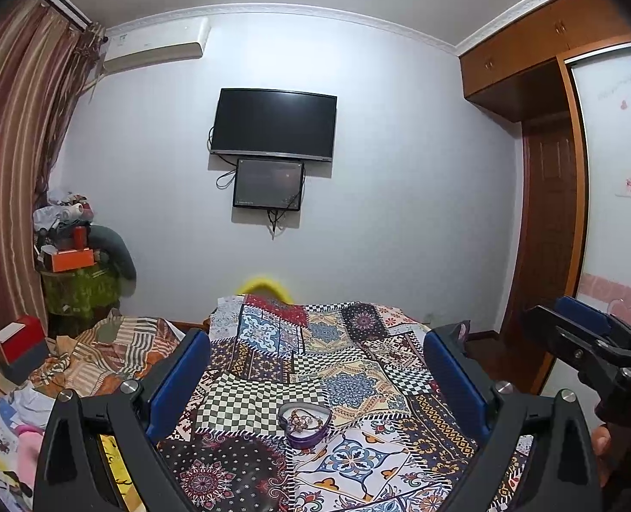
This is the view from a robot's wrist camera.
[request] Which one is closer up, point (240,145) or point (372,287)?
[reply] point (240,145)
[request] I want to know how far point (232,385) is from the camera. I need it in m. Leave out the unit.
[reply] 0.53
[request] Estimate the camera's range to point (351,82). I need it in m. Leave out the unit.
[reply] 1.50
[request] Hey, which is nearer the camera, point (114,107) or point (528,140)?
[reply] point (114,107)
